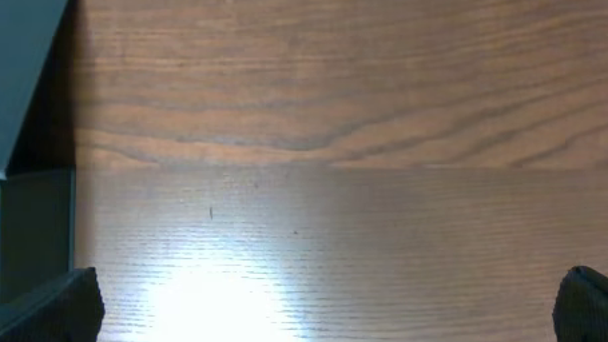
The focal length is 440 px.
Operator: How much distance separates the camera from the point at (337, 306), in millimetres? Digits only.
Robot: 363
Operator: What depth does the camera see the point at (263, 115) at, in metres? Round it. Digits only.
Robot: 0.35
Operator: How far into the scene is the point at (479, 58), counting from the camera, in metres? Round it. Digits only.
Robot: 0.34
